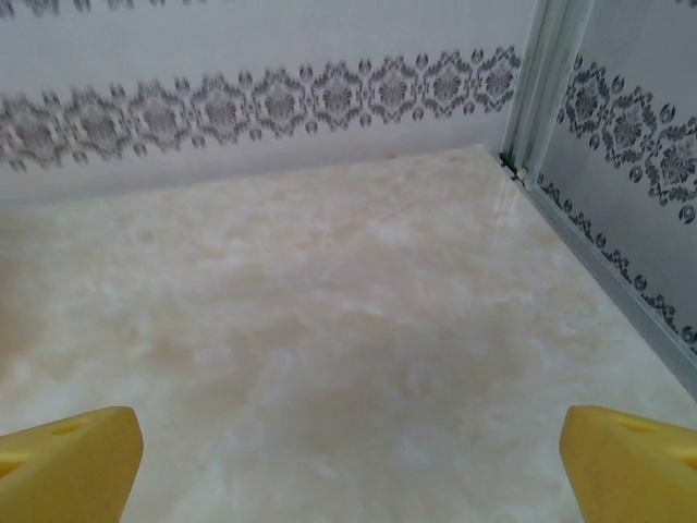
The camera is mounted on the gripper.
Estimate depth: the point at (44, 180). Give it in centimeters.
Looks like 43.9 centimeters.
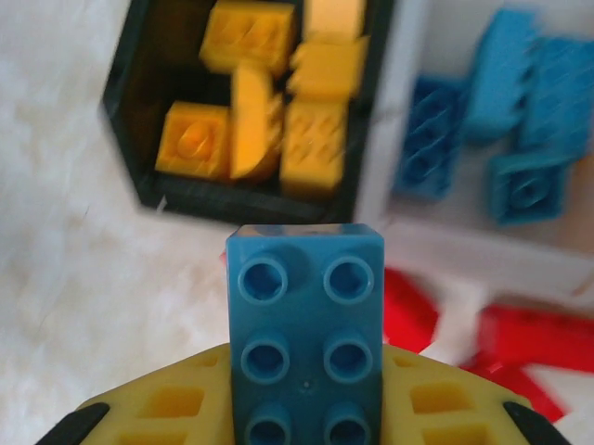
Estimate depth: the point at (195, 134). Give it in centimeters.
Looks like 19.4 centimeters.
